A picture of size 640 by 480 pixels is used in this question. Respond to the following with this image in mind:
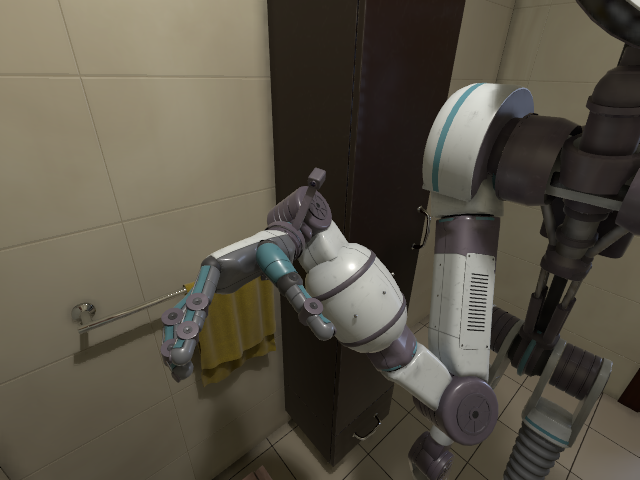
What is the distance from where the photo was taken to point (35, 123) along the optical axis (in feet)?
1.929

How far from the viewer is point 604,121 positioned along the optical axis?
0.427 metres

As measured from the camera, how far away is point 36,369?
2.418 feet

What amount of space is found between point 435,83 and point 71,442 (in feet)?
4.341

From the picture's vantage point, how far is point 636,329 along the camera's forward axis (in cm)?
152.6

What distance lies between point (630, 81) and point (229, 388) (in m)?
1.291

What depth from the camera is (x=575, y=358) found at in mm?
705

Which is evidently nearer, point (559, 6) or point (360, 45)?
point (360, 45)

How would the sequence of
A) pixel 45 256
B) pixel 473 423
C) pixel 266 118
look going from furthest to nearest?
pixel 266 118 → pixel 45 256 → pixel 473 423

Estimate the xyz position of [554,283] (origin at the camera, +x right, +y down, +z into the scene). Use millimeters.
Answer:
(476, 88, 656)

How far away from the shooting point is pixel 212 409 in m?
1.163

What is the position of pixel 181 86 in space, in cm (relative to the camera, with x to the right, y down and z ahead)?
(-31.0, -34.3, 72.2)

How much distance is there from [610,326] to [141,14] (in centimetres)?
221.2

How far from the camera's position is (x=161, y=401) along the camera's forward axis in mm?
1002

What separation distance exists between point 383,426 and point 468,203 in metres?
1.337

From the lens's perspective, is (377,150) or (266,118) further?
(266,118)

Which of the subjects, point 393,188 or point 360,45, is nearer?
point 360,45

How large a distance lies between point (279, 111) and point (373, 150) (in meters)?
0.296

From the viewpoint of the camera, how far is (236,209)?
3.050ft

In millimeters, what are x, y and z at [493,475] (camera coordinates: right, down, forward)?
(722, 980, 1344)

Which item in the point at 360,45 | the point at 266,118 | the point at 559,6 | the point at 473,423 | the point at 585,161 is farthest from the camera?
the point at 559,6

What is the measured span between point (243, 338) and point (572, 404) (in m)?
1.730

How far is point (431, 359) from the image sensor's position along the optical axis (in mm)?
551
